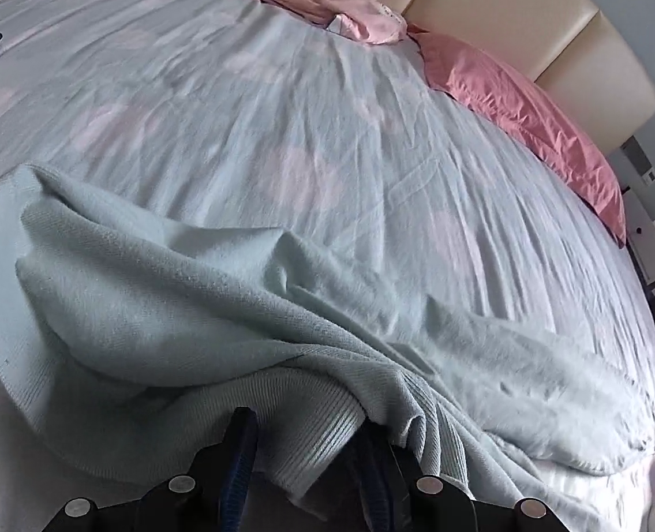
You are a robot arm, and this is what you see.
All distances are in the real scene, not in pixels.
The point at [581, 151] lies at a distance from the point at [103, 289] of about 1.01 meters.
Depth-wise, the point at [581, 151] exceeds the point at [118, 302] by 0.60 meters.
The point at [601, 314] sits 0.42 meters from the camera.
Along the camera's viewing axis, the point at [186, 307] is 0.13 meters out.
